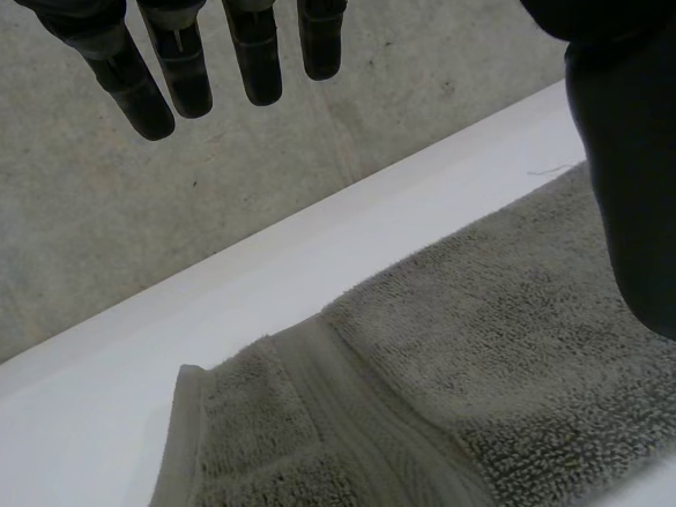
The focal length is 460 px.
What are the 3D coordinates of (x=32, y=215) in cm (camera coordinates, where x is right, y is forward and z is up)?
(-37.7, 55.3, 4.7)

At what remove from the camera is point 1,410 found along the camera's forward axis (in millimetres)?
426

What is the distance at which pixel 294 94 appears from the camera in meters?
0.636

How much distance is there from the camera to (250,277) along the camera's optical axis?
49.0 cm

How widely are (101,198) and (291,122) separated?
10.74 inches

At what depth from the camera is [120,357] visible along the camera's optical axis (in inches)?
17.00

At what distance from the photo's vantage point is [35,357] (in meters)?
0.536

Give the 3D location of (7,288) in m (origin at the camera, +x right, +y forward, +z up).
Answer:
(-0.413, 0.559, -0.043)

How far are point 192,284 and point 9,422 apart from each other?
0.727ft

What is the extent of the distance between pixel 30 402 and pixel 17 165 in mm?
289

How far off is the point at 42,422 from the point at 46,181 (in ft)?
1.023

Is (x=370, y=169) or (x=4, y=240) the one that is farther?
(x=370, y=169)

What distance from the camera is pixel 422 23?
682 mm

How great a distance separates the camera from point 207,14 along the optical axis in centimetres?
57.6

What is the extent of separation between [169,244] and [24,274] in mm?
177

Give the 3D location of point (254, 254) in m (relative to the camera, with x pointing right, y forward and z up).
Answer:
(-0.103, 0.563, -0.001)

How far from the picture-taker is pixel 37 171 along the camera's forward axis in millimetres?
545

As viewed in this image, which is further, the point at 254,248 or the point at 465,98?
the point at 465,98

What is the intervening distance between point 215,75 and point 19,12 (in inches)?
8.77

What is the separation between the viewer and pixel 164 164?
1.950 ft

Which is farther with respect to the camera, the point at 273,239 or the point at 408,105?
the point at 408,105
